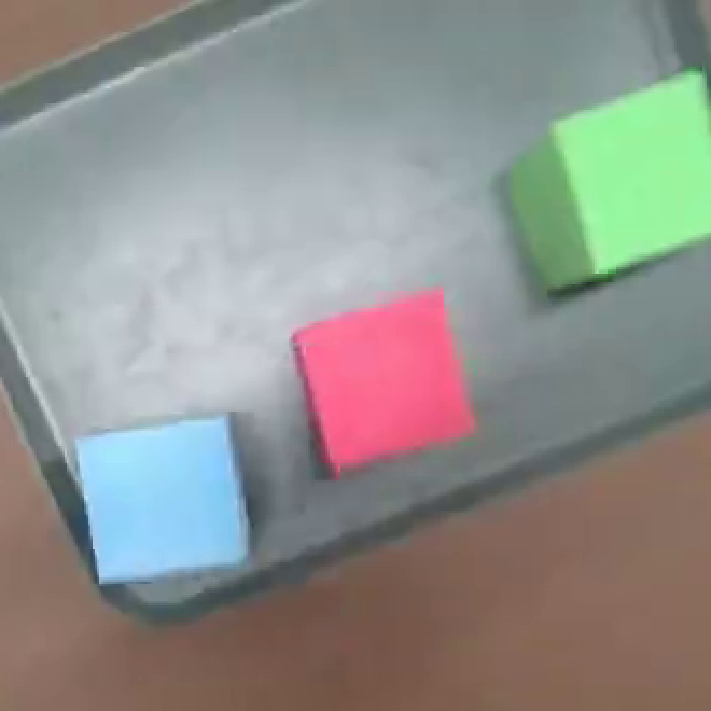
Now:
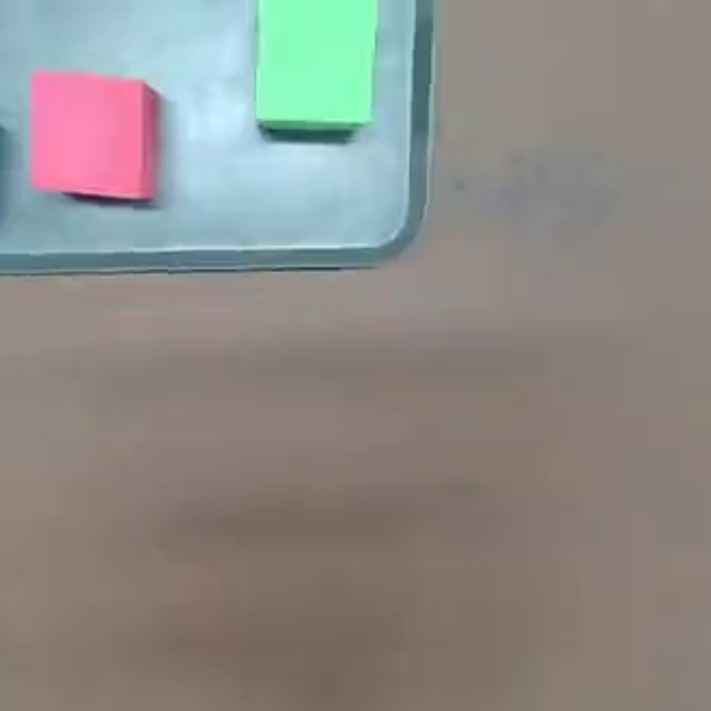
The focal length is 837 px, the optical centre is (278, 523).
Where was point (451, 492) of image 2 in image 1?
out of view
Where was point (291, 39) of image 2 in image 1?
[613, 168]
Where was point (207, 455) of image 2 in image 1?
[603, 709]
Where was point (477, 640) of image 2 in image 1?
out of view
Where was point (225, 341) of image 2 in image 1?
[580, 560]
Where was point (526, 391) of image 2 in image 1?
out of view
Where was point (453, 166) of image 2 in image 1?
out of view
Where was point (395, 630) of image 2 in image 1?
out of view
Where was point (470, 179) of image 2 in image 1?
out of view
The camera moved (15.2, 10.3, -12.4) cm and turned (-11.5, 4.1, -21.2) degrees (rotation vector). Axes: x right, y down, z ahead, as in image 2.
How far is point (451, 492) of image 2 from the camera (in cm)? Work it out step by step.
In image 1: out of view, so can't triangulate
Depth ≈ 57.8 cm
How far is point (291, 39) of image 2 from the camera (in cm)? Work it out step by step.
In image 1: (613, 168)
Lens distortion: small
Corrected for the turn = (613, 168) rotated by (11.5, -4.1, 21.2) degrees = (717, 120)
Shift in x = 717 − 291 = 426 px
Pixels from centre = 717 − 278 = 439 px
Depth = (focal length × move right − pixels from centre × move ahead) / shift = (837 × 15.2 − 439 × (-12.4)) / 426 = (12722.4 − (-5443.6)) / 426 = 18166 / 426 = 42.6 cm
